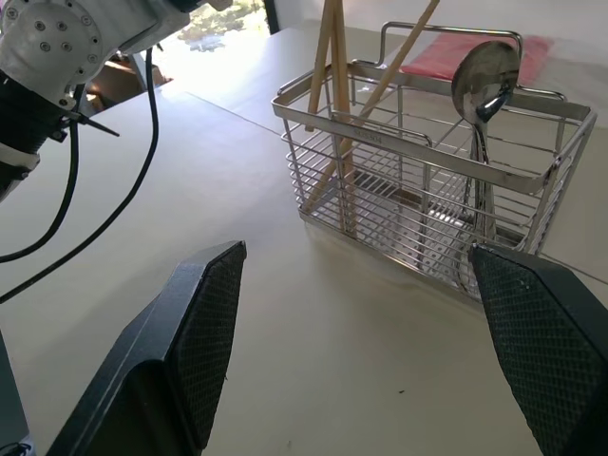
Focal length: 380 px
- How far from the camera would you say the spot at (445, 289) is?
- 29.5 cm.
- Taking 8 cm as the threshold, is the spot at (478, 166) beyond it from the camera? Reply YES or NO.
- YES.
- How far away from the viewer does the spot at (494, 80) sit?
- 24.1 cm.
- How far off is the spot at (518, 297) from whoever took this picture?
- 7.8 cm.
